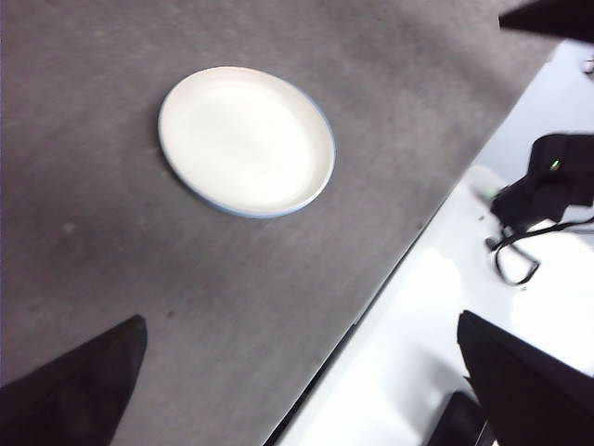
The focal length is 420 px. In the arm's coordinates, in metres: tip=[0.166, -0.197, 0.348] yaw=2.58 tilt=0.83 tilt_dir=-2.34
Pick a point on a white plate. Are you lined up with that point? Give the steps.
White plate: pixel (246, 139)
Going straight down, the gripper lands at: (231, 397)
Error right in the image ≈ -0.004 m
Error up in the image ≈ 0.288 m
Image right, in the arm's axes = (cos(yaw), sin(yaw)) = (cos(2.58), sin(2.58)) = (-0.846, 0.533)
Image up, in the arm's axes = (-sin(yaw), cos(yaw)) = (-0.533, -0.846)
Move = error right * image right + error up * image up = -0.004 * (-0.846, 0.533) + 0.288 * (-0.533, -0.846) = (-0.150, -0.246) m
Target = tip + move = (0.166, -0.197) + (-0.150, -0.246) = (0.016, -0.443) m
Length of the move = sqrt((-0.150)^2 + (-0.246)^2) = 0.288 m
Lined up (within 0.02 m)? 0.288 >= 0.02, so no
